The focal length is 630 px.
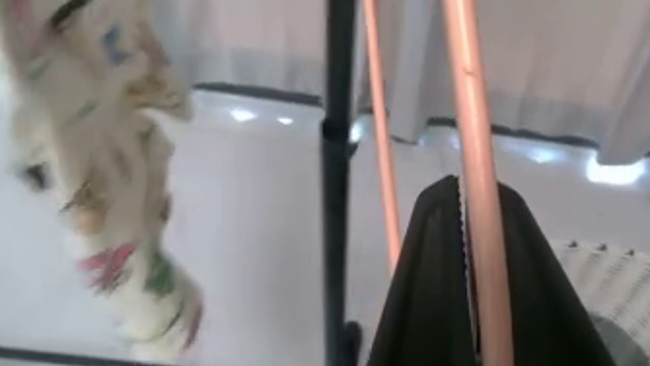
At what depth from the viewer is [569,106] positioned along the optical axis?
142.0 cm

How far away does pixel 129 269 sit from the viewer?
42.0 cm

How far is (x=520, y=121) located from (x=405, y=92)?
296mm

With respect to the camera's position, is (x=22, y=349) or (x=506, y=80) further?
(x=506, y=80)

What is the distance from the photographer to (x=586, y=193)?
1.391 m

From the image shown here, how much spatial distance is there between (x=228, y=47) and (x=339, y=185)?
1.038 metres

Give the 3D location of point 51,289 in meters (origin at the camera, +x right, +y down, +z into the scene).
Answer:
(-0.508, 0.201, 1.252)

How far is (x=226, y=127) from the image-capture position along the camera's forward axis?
151.5 cm

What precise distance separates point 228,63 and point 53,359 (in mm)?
742

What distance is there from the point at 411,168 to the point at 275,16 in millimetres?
452

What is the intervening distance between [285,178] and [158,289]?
3.173 ft

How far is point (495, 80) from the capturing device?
1407mm

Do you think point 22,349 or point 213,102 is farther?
point 213,102

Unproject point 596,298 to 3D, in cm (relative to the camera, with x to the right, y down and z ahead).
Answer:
(38.3, 16.3, 83.9)

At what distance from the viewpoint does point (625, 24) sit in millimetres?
1237

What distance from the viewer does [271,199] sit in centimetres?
138.6

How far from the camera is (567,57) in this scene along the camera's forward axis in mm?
1322

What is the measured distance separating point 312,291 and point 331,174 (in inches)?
29.09

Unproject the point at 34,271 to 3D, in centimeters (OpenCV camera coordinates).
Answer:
(-54.9, 17.1, 127.7)

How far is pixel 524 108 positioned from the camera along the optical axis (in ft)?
4.738
